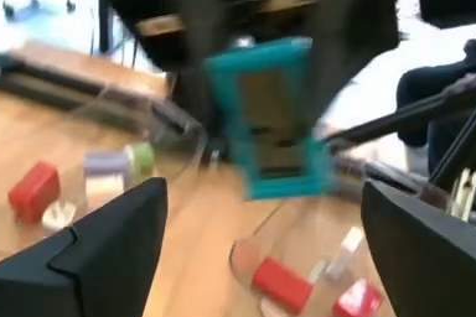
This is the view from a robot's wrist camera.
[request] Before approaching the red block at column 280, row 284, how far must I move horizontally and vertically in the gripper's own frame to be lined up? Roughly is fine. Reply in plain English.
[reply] Aligning the claw with the red block at column 280, row 284 in the tool frame takes 5 centimeters right and 26 centimeters down.
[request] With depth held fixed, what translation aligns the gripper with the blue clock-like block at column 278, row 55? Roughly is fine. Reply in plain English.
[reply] Move the gripper 1 centimeter right and 3 centimeters up.
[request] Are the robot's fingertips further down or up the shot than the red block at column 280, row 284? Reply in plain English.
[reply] In the shot, the robot's fingertips appear further up.
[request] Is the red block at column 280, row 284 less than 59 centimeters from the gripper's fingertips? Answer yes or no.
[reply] Yes
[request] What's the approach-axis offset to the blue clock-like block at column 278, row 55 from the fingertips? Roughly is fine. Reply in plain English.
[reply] 5 centimeters or so.
